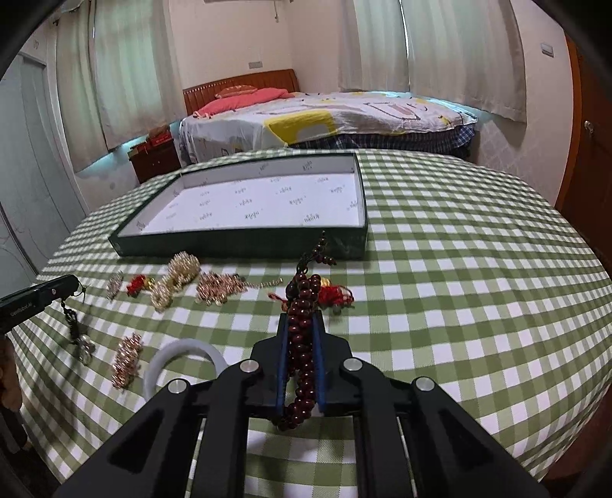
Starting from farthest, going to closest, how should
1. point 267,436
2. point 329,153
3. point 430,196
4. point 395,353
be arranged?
point 329,153 → point 430,196 → point 395,353 → point 267,436

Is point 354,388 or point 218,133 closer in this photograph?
point 354,388

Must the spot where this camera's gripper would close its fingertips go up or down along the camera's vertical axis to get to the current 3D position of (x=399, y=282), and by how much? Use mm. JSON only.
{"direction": "up", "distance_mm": 21}

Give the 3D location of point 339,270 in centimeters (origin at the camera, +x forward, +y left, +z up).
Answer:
(19.8, -3.4, -0.7)

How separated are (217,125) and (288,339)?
1.074 metres

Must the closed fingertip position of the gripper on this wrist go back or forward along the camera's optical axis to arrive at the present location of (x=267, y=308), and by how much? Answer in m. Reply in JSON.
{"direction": "forward", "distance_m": 0.048}

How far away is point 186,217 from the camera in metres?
0.314

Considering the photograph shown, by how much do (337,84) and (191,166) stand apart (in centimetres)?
216.7

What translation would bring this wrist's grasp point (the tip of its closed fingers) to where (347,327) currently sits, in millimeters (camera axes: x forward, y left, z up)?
(27, -32, -8)

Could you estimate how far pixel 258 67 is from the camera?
6.661ft

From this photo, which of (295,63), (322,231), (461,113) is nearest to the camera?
(322,231)

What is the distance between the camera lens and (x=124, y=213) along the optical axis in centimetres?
40.1

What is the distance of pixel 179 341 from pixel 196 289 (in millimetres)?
58

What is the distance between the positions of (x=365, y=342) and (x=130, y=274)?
0.887 feet

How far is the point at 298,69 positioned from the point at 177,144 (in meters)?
1.704

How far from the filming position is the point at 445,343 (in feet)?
0.429

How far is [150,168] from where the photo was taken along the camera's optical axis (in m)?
1.736

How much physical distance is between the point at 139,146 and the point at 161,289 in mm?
2246

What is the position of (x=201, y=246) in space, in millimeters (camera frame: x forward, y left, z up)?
(223, 100, 16)

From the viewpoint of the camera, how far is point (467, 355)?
0.120 metres

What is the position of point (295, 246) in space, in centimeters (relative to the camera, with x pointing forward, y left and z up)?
(20.9, 0.3, 1.5)

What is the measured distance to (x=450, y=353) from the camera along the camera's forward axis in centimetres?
12.5

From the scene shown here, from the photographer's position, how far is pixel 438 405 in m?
0.053

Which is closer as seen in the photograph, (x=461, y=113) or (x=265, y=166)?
(x=265, y=166)

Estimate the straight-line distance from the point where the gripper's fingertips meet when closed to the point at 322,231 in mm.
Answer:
89

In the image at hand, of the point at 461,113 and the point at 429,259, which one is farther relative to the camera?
the point at 461,113

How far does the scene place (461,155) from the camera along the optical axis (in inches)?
45.37
